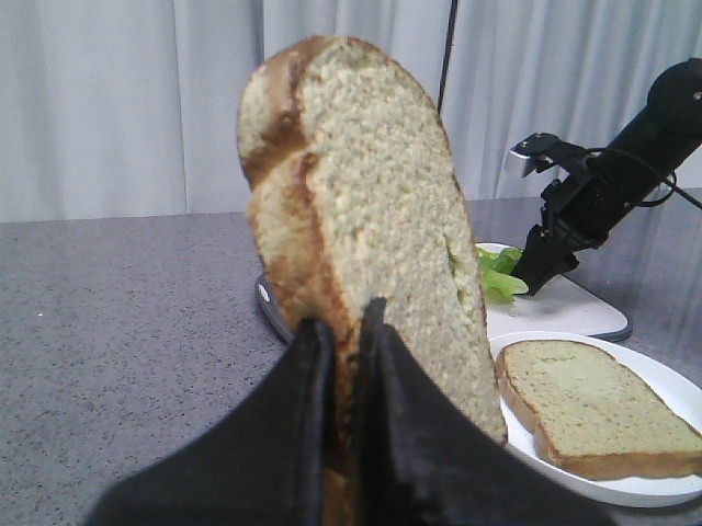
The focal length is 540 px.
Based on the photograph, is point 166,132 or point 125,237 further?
point 166,132

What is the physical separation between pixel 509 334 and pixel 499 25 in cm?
57.8

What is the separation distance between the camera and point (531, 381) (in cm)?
40.9

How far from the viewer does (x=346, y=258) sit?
0.116m

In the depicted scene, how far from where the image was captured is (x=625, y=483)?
0.345 metres

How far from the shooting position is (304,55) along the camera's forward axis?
12.4 centimetres

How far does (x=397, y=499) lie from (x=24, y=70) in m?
0.777

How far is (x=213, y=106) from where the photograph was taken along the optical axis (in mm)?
764

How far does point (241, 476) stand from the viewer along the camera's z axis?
6.1 centimetres

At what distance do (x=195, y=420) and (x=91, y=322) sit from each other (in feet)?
0.599

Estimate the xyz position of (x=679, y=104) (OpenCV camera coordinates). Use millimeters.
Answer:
(268, -110, 443)

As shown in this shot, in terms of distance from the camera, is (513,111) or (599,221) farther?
(513,111)

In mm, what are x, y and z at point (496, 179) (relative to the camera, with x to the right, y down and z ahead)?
(262, -108, 979)

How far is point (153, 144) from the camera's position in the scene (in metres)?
0.758

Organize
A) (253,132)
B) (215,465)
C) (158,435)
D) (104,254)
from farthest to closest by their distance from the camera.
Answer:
(104,254) > (158,435) > (253,132) > (215,465)

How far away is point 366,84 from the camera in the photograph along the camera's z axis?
0.475 feet

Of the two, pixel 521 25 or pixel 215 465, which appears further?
pixel 521 25

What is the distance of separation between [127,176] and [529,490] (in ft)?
2.589

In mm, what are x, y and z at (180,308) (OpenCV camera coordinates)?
(-171, 70, 538)

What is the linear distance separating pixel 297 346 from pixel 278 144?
4.4cm

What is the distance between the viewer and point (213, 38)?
0.729 meters

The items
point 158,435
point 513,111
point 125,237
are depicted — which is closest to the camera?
point 158,435

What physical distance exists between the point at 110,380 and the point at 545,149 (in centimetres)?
43.7
